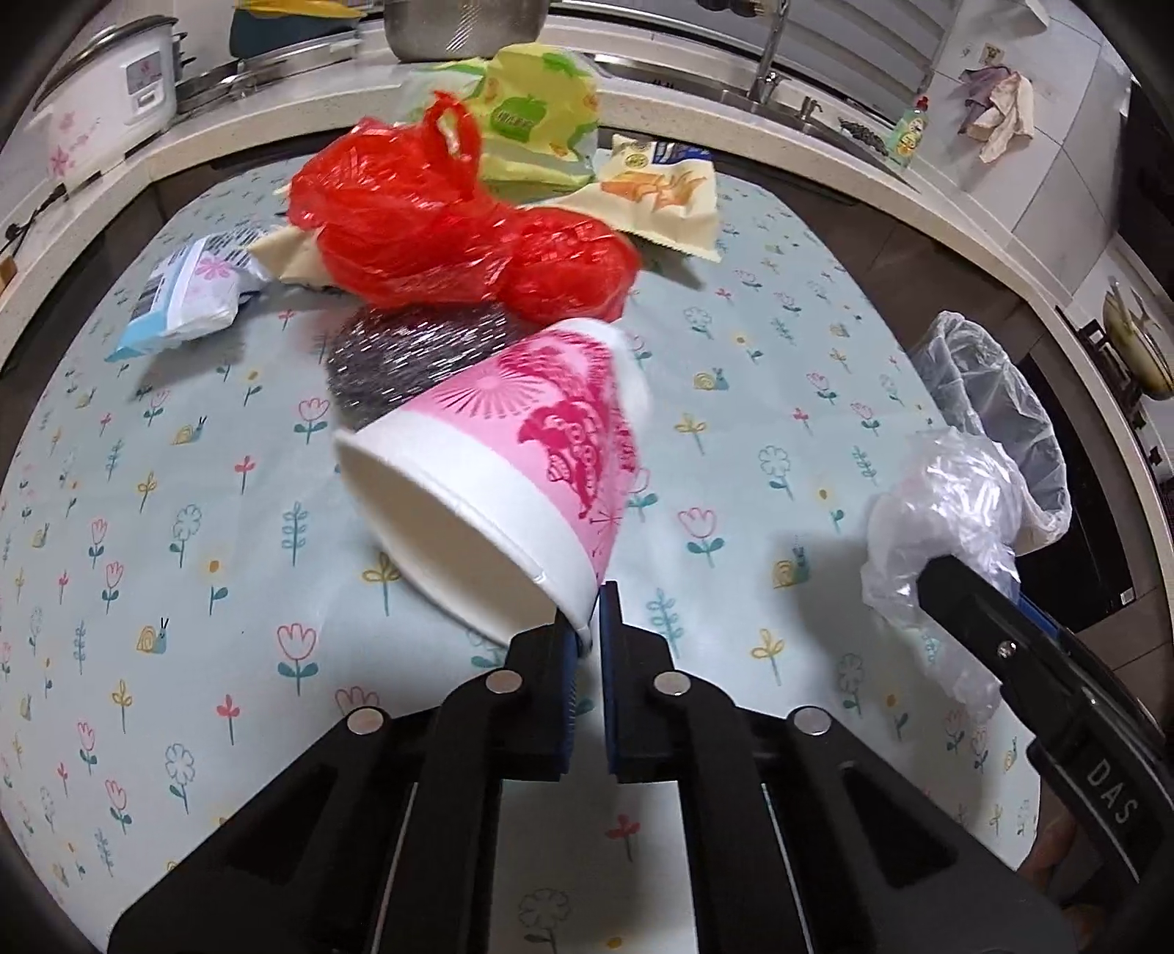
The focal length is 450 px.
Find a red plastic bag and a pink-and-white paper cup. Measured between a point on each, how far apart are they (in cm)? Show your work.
Red plastic bag: at (405, 220), depth ≈ 11.3 cm
Pink-and-white paper cup: at (495, 485), depth ≈ 9.2 cm
Offset in the image plane ≈ 8.7 cm
Depth offset = 11.3 − 9.2 = 2.1 cm
Total distance = √(offset in the image plane² + depth offset²) = √(8.7² + 2.1²) = 8.9 cm
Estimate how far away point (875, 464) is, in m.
0.202
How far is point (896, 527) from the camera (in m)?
0.107
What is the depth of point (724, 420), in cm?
19.8
